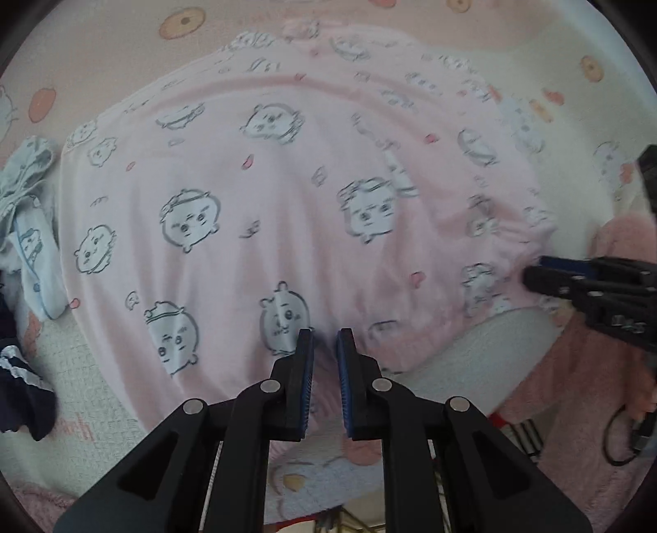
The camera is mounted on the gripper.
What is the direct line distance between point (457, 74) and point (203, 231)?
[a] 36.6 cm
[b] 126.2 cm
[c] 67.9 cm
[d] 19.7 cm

a

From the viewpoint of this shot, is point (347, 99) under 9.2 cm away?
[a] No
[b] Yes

a

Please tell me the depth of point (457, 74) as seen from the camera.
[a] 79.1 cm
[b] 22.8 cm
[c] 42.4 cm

b

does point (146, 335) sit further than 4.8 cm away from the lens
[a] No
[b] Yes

b

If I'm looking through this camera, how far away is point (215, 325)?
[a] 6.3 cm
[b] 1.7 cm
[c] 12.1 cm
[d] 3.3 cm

c

